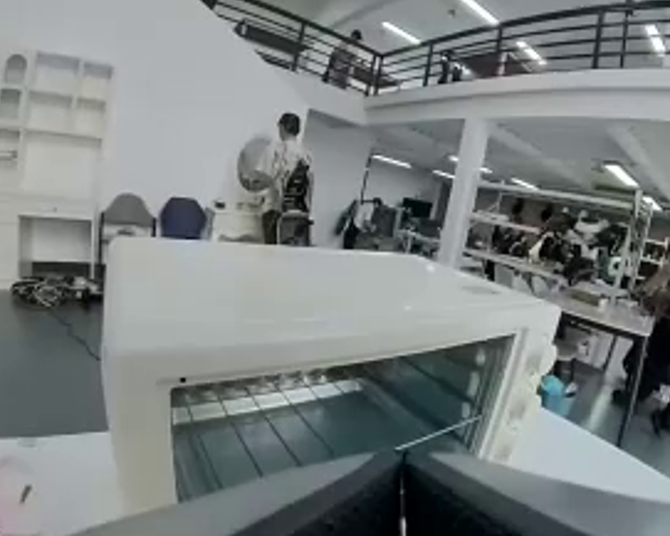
What's the depth to the oven at 322,364 in centimetres? Format: JSON
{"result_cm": 21.7}

does point 352,403 exceed 30 cm in distance from the camera
Format: JSON
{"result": true}

Is point 132,119 at a shallower depth than point 473,403? Format: JSON
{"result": false}

